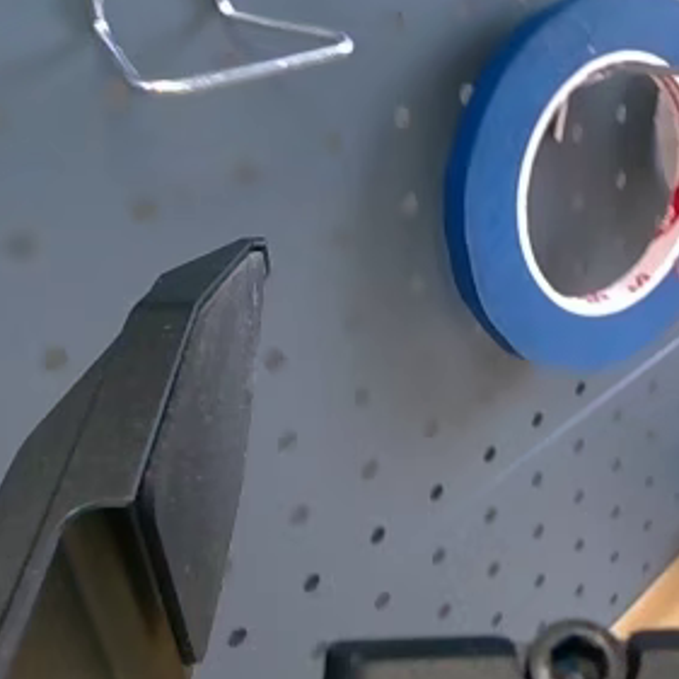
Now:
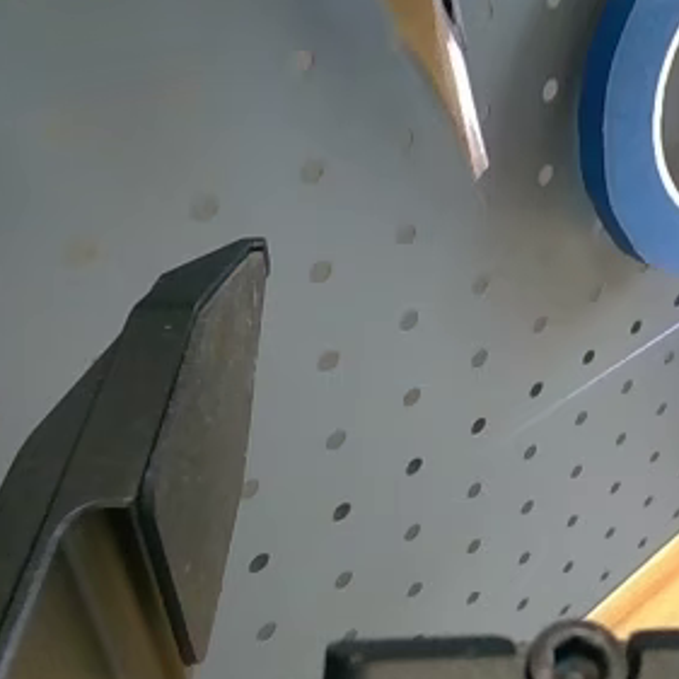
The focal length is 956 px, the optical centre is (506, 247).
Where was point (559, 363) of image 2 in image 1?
[457, 464]
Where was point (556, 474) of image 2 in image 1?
[472, 574]
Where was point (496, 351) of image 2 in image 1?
[387, 460]
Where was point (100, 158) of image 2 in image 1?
out of view
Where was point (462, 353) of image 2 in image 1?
[350, 467]
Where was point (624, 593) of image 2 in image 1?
out of view
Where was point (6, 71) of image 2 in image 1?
out of view
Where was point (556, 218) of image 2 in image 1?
[432, 326]
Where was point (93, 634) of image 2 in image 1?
on the gripper
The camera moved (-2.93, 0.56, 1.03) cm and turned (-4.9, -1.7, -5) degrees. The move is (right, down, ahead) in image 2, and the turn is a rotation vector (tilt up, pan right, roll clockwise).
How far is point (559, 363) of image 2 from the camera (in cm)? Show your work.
Match in image 1: (457, 464)
Lens distortion: small
Corrected for the turn = (457, 464) rotated by (4.9, 1.7, 5) degrees = (471, 376)
Disparity in x = 471 - 559 = -88 px
Pixels from centre = 471 - 506 = -35 px
Depth = (focal length * move right - pixels from centre * move ahead) / disparity = (956 * (-2.93) - (-35) * 1.03) / (-88) = (-2801.08 - (-36.05)) / (-88) = -2765.03 / (-88) = 31.4 cm
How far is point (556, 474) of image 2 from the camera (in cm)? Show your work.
Match in image 1: (472, 574)
Lens distortion: small
Corrected for the turn = (472, 574) rotated by (4.9, 1.7, 5) degrees = (477, 482)
Disparity in x = 477 - 556 = -79 px
Pixels from centre = 477 - 506 = -29 px
Depth = (focal length * move right - pixels from centre * move ahead) / disparity = (956 * (-2.93) - (-29) * 1.03) / (-79) = (-2801.08 - (-29.87)) / (-79) = -2771.21 / (-79) = 35.1 cm
